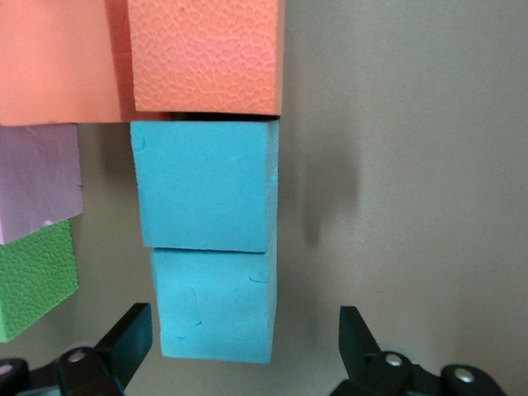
[request] Hey, in this wrist-cam shot, is the green block at (37, 263) down or up from the pink block at (41, 194)?
[reply] Down.
[request] In the picture, is the green block at (37, 263) further left or further right than the blue block at (206, 173)?
[reply] Left.
[request] the move from the blue block at (206, 173) to the pink block at (41, 194) in camera left/right, up/down, forward/back? I need it in centimetres. A rough figure will do.
[reply] Left 10cm, then down 1cm, then forward 4cm.
